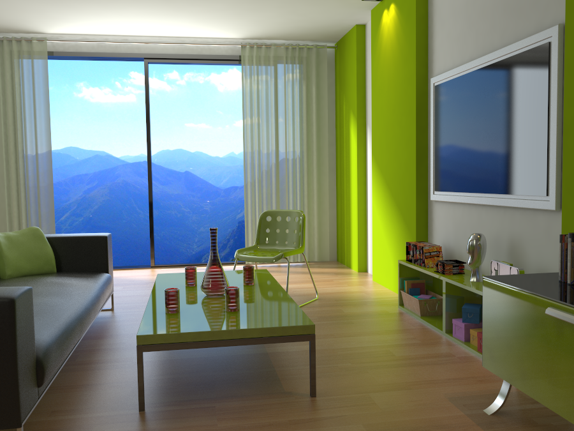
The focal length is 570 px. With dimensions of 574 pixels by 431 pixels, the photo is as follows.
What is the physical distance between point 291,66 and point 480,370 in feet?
15.0

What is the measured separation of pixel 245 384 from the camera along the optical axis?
9.28ft

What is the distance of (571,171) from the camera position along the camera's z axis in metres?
2.67

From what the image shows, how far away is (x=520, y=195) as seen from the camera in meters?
3.21

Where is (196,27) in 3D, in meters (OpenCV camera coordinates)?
(-0.96, -1.98, 5.98)

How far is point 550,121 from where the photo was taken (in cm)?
293

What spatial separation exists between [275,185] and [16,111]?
295cm

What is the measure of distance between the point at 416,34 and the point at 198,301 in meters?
2.73

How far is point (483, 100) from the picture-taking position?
358cm

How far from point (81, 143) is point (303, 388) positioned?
1060cm

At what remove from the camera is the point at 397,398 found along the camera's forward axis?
2626 mm

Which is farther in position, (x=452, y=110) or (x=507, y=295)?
(x=452, y=110)

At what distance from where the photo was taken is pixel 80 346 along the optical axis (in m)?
3.54

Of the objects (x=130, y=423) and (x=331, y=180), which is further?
(x=331, y=180)

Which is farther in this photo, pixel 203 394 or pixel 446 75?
pixel 446 75

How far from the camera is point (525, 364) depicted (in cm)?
219

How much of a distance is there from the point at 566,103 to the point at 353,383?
1700 mm

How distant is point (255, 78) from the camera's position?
259 inches

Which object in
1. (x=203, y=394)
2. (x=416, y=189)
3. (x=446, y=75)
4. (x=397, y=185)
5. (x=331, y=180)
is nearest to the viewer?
(x=203, y=394)

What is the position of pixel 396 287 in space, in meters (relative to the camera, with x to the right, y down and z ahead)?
(0.97, 0.64, 4.99)

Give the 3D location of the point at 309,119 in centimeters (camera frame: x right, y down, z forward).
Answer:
(27, -115, 673)

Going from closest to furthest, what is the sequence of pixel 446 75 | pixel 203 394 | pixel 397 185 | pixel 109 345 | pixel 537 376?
pixel 537 376 → pixel 203 394 → pixel 109 345 → pixel 446 75 → pixel 397 185

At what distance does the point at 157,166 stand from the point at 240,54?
6425 mm
